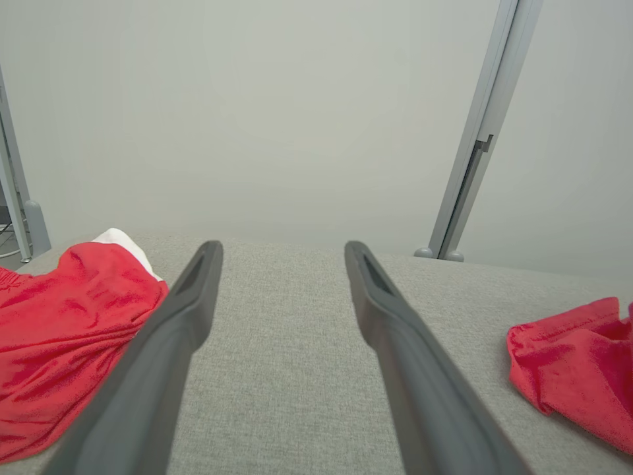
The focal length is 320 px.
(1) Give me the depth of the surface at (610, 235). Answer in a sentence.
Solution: In this image, the depth of the surface at (610, 235) is roughly 73 centimetres.
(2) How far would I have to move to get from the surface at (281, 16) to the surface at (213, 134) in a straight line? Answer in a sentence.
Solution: The real-world distance between the surface at (281, 16) and the surface at (213, 134) is approximately 25 centimetres.
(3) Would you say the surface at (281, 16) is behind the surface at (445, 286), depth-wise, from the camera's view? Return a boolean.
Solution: True
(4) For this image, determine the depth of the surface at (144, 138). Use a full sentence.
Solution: The camera's distance to the surface at (144, 138) comes out to 66 centimetres.
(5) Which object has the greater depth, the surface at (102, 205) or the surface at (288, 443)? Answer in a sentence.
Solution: Seen from the camera, of the surface at (102, 205) and the surface at (288, 443) the further one is the surface at (102, 205).
